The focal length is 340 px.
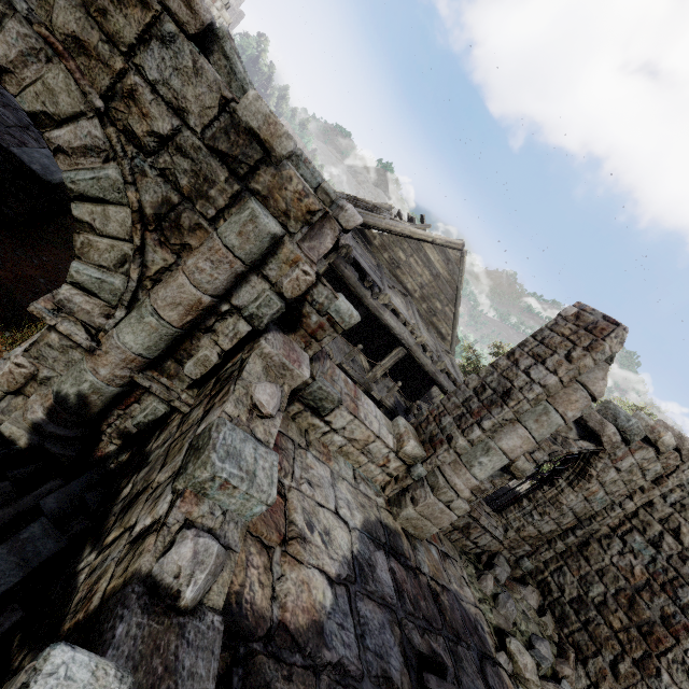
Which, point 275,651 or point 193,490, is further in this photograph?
point 275,651

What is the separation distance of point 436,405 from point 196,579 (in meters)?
6.17

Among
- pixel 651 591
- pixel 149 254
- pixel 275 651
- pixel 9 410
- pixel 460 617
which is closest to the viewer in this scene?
pixel 275 651

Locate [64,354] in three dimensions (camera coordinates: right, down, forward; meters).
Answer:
(-3.11, 0.11, 3.82)

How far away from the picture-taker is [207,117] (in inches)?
120

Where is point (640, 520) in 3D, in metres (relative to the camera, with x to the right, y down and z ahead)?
(7.32, 4.36, 8.54)

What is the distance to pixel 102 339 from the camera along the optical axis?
3.71m

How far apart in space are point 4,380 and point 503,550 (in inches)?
427

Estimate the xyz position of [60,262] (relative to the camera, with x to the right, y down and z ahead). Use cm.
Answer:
(-600, -174, 729)

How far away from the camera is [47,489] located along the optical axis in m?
3.72

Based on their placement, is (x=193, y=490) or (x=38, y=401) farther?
(x=38, y=401)

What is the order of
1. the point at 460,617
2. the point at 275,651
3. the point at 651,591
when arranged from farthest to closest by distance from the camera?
the point at 651,591 → the point at 460,617 → the point at 275,651

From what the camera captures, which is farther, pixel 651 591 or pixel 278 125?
pixel 651 591

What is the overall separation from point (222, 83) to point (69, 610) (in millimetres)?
4361

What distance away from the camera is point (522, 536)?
29.4 feet

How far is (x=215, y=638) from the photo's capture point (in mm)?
2354

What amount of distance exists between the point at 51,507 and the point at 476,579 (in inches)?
328

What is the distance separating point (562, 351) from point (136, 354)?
692 centimetres

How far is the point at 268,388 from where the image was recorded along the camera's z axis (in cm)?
383

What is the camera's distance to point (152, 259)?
11.5ft

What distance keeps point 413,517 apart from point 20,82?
25.3 ft

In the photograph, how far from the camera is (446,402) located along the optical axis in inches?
297

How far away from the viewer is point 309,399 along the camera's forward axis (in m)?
5.85
